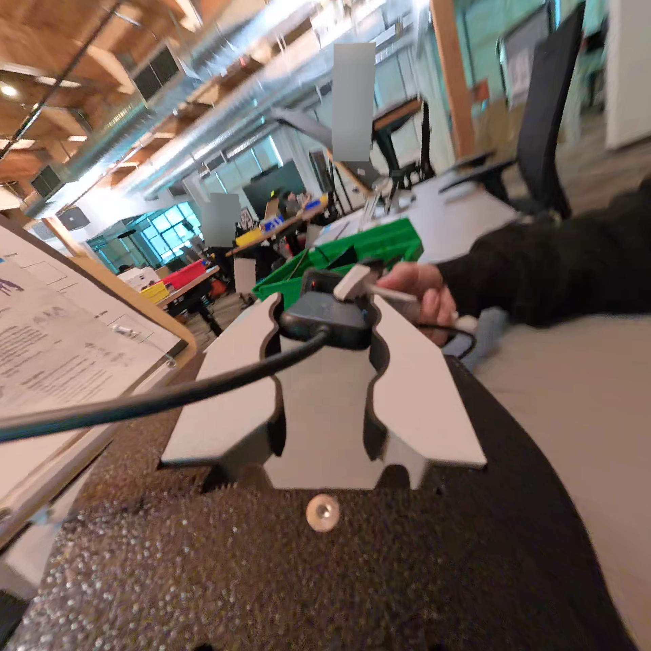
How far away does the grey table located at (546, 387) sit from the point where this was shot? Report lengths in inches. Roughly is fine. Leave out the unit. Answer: 9
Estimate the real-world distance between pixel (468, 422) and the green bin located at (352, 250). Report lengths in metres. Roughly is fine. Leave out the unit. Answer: 0.57
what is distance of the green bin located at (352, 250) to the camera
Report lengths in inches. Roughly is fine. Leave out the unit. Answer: 24
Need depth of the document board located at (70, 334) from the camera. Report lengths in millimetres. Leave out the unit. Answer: 337
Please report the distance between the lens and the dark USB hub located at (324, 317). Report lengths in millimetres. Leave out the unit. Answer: 123
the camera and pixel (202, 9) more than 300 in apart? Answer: no
